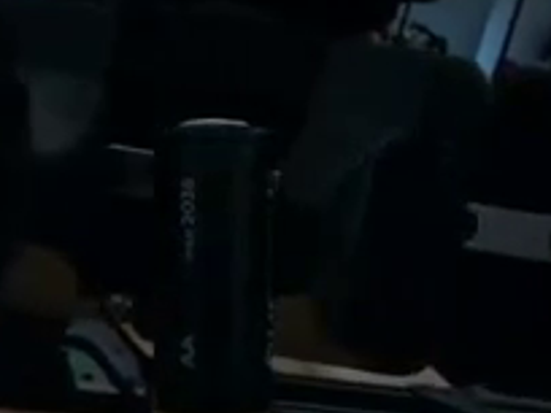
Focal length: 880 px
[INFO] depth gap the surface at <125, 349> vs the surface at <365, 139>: 43 centimetres.
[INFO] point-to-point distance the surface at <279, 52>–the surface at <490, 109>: 5 centimetres.
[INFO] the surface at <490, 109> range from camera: 19 centimetres.
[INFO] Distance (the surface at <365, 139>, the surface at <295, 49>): 2 centimetres.
